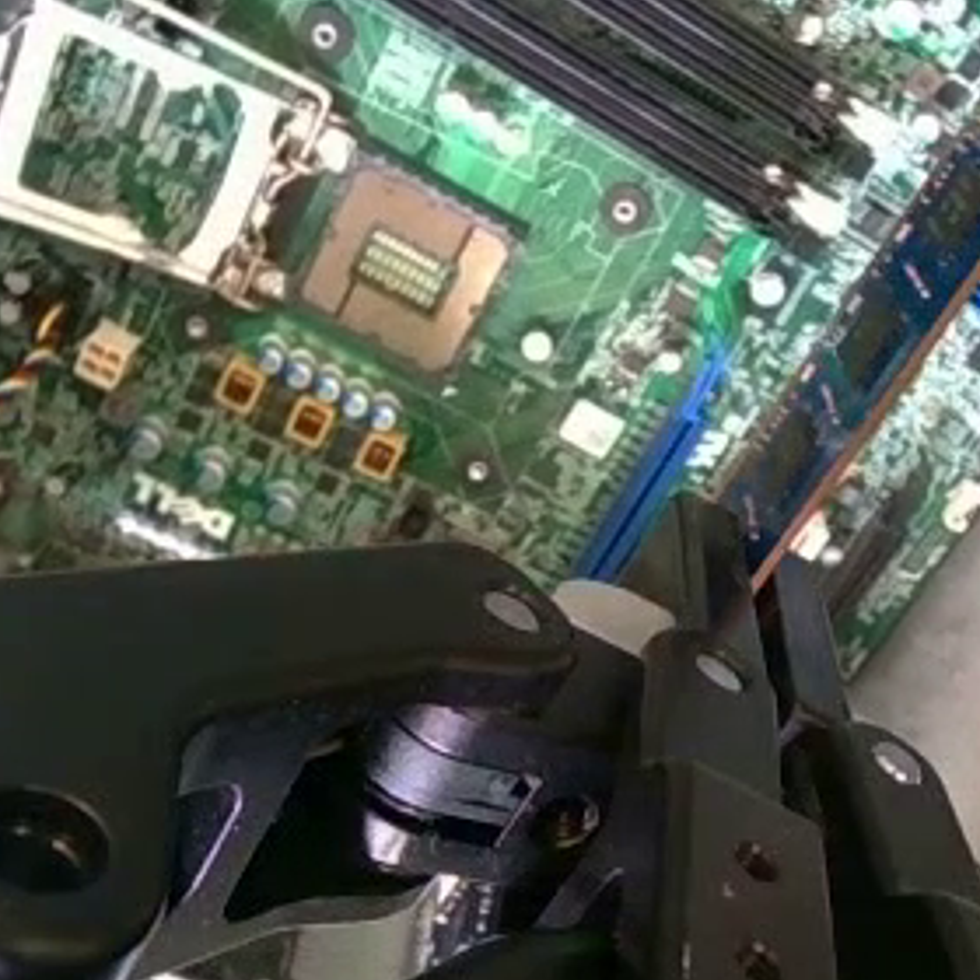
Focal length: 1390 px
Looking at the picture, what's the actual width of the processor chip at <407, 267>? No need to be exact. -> 4 centimetres
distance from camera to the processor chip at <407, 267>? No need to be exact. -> 32 centimetres
